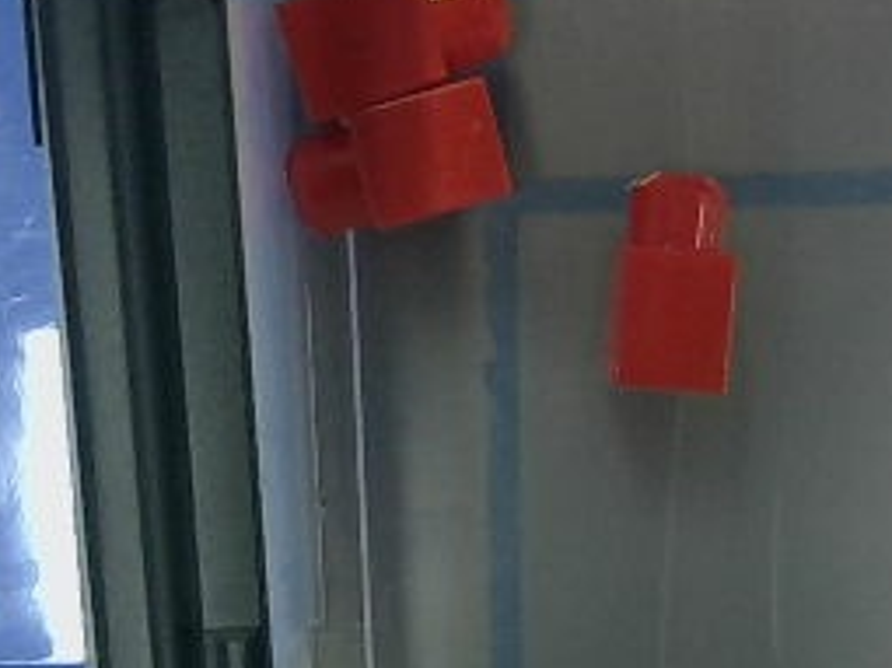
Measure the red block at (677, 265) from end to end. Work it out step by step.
True size ≈ 5.7 cm
Edges: (668, 388), (685, 176)
Size in pixels = √((685 − 668)² + (388 − 176)²) = 213 px
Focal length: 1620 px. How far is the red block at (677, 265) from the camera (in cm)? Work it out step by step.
Depth = focal length × true size / size in pixels = 1620 × 5.7 / 213 = 43.4 cm
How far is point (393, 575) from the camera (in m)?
0.48
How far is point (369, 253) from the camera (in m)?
0.46
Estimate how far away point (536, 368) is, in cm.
47.2
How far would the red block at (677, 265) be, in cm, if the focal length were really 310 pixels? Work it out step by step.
Depth = focal length × true size / size in pixels = 310 × 5.7 / 213 = 8.3 cm
